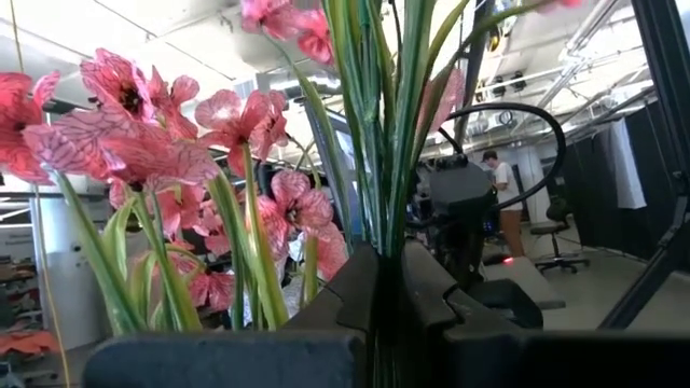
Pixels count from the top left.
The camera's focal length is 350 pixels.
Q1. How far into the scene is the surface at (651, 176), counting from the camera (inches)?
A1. 137.6 in.

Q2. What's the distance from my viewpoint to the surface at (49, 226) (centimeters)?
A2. 478.8 cm.

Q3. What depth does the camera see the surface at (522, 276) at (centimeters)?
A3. 104.3 cm.

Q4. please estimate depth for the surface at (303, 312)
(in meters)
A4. 0.064 m.

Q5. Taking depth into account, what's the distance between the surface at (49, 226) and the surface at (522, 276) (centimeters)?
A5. 599.0 cm.

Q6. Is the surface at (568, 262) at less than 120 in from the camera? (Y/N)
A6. N.

